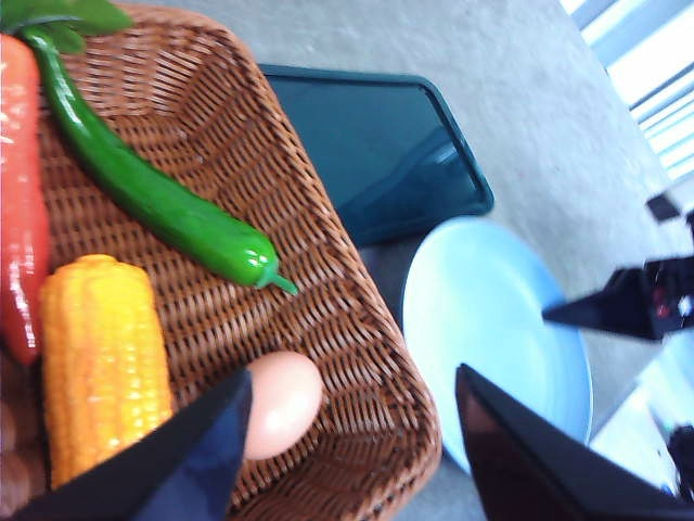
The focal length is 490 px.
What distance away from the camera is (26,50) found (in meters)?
0.219

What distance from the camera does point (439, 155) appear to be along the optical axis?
19.25 inches

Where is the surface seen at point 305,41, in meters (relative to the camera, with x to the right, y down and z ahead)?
(-0.051, -0.198, 0.449)

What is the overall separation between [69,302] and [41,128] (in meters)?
0.116

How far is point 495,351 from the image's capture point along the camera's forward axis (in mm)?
414

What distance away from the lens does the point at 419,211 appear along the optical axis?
43.3 centimetres

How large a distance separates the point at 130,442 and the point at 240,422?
0.334 feet

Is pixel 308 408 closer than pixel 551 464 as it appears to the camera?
No

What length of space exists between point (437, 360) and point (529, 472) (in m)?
0.293

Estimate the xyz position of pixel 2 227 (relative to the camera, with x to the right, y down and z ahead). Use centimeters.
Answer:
(-15.2, -1.4, 20.9)

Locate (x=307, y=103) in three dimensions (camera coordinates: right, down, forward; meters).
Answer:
(-0.044, -0.130, 0.410)

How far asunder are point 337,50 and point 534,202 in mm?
274

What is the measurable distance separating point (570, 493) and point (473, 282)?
0.371 m

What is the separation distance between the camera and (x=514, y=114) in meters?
0.634

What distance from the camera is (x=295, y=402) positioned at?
0.243m

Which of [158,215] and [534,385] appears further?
[534,385]

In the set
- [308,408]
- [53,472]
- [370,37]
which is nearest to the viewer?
[53,472]

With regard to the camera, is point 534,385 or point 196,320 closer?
point 196,320

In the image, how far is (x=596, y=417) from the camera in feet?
1.503

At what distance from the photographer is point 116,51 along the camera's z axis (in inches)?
10.81

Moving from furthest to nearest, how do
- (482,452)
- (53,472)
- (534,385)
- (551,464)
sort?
(534,385) → (53,472) → (482,452) → (551,464)

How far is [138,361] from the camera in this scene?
200mm

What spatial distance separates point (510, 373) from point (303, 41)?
1.127 feet
